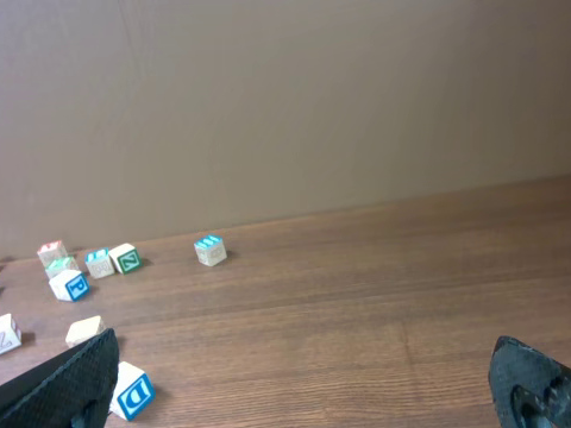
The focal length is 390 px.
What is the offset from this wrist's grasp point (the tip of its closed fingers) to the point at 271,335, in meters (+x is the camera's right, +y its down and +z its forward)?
(-0.018, 0.087, 0.290)

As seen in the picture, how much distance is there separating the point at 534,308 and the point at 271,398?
255 millimetres

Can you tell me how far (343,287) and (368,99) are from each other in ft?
0.938

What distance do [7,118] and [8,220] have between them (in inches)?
6.85

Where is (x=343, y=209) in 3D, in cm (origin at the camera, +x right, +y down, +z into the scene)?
(9.5, -0.7, 62.4)

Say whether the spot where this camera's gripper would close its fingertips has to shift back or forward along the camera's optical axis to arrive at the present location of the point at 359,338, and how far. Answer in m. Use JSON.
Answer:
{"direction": "forward", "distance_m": 0.263}

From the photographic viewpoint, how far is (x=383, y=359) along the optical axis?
13.02 inches

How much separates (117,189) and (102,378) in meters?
0.590

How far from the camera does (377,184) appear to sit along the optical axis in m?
0.614

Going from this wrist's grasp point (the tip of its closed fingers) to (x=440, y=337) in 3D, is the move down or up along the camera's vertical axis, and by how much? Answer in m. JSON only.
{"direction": "down", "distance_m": 0.077}

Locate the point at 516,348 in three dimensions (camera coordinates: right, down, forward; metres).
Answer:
(0.051, 0.030, 0.082)

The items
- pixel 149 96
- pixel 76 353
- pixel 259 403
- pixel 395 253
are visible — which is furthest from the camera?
pixel 149 96

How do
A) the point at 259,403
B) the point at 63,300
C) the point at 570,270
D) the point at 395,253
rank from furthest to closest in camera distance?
the point at 63,300
the point at 395,253
the point at 570,270
the point at 259,403

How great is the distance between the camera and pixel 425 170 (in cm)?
60.3

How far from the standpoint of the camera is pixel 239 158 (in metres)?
0.604

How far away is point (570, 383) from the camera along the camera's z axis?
0.216 ft

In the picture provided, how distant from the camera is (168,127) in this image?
0.587 metres

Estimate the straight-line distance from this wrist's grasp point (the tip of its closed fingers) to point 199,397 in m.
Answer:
0.278

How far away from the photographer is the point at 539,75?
1.769 feet

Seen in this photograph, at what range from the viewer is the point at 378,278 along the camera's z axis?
17.28 inches

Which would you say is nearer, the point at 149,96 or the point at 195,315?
the point at 195,315

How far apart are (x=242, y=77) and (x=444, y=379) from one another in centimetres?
45.5

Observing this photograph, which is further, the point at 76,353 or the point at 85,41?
the point at 85,41

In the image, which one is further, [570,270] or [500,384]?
[570,270]

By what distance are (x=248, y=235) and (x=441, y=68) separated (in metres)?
0.377

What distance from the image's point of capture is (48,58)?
552 millimetres

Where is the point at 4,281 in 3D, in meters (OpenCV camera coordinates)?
(-0.427, 0.102, 0.605)
